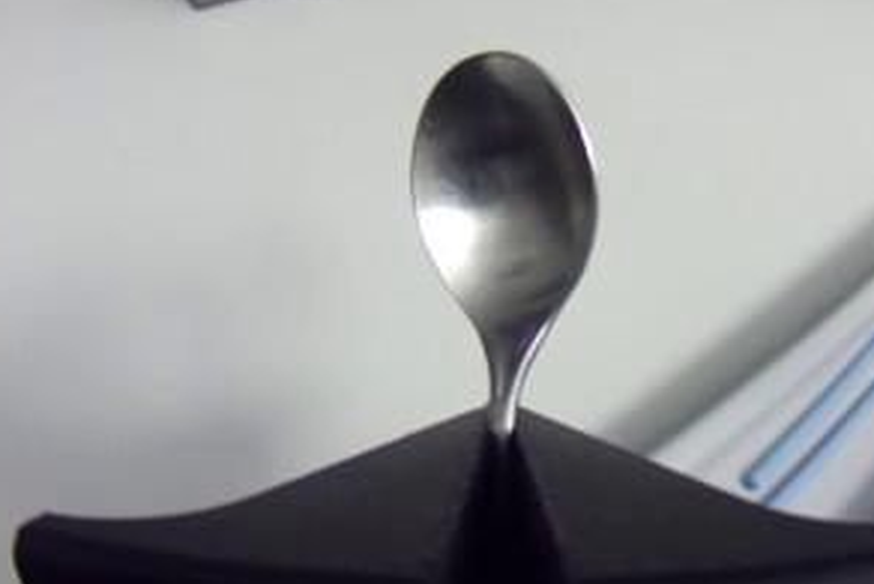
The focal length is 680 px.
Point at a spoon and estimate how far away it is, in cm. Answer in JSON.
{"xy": [498, 163], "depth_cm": 9.8}
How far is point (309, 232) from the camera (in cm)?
24.3
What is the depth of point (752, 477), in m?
0.226
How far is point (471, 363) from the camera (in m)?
0.232
